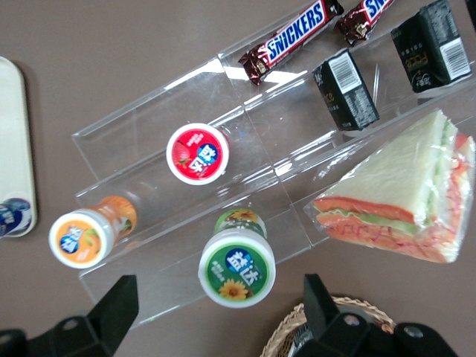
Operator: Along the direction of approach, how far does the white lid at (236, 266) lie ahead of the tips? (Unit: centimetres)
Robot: 4.4 cm.
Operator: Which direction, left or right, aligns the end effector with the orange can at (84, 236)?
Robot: Left.
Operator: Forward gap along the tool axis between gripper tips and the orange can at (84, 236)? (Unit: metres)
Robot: 0.109 m.
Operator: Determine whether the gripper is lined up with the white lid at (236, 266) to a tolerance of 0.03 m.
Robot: Yes.
